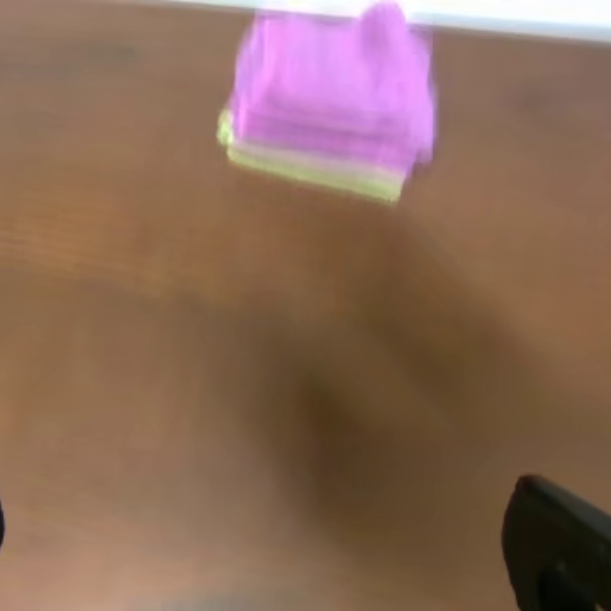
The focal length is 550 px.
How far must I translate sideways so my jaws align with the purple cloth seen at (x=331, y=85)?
Right: 7.0 cm.
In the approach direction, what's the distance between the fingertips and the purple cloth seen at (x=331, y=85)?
42.3 cm.
